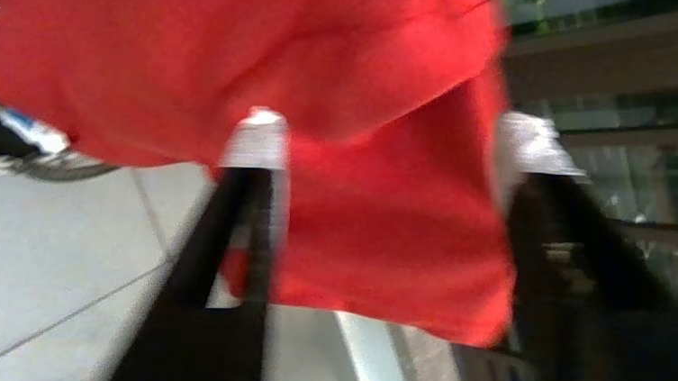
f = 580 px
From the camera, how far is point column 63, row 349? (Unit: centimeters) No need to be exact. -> About 77 centimeters.
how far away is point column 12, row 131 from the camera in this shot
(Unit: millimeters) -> 524 millimeters or so.
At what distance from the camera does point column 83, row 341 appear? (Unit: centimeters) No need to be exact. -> Roughly 79 centimeters.
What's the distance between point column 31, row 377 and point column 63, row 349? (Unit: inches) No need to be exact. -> Somewhere around 2 inches.
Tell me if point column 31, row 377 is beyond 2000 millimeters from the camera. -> no
